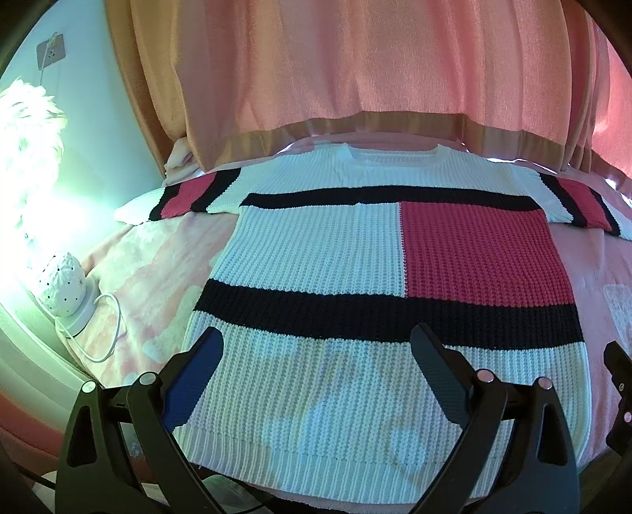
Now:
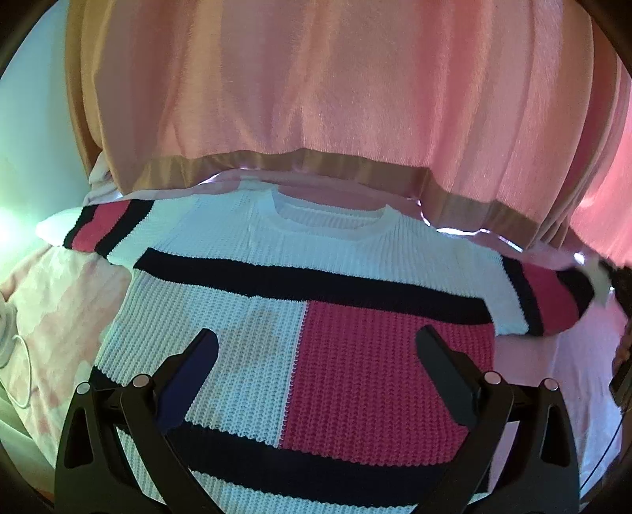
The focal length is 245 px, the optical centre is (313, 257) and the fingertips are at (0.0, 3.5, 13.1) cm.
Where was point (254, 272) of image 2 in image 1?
[351, 192]
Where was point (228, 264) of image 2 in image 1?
[328, 190]
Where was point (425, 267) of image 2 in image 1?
[480, 179]
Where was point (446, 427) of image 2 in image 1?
[531, 276]
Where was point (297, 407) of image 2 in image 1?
[412, 266]
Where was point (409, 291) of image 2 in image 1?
[472, 193]
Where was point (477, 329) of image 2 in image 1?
[531, 214]
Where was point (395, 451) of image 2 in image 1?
[498, 294]
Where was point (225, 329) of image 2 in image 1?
[339, 227]
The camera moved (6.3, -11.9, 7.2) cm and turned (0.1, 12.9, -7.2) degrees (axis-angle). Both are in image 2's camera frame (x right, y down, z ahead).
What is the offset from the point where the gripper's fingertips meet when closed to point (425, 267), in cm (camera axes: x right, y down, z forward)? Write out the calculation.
Same point in image 1: (480, 179)
Lens distortion: too large to triangulate
Depth ≈ 33.0 cm
Right of the camera ≈ 16.3 cm
Down from the camera ≈ 1.5 cm
From the fingertips = (right, down, depth) - fingertips = (16.3, 1.5, 33.0) - (0.0, 3.5, 13.1) = (16.3, -2.0, 19.9) cm
Would closing now pinch that exact spot? no
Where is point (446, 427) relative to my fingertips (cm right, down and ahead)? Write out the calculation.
Same point in image 1: (531, 276)
Lens distortion: too large to triangulate
Depth ≈ 17.6 cm
Right of the camera ≈ 13.6 cm
Down from the camera ≈ 17.2 cm
From the fingertips = (right, down, depth) - fingertips = (13.6, 17.2, 17.6) - (0.0, 3.5, 13.1) = (13.6, 13.7, 4.5) cm
Would closing now pinch that exact spot? no
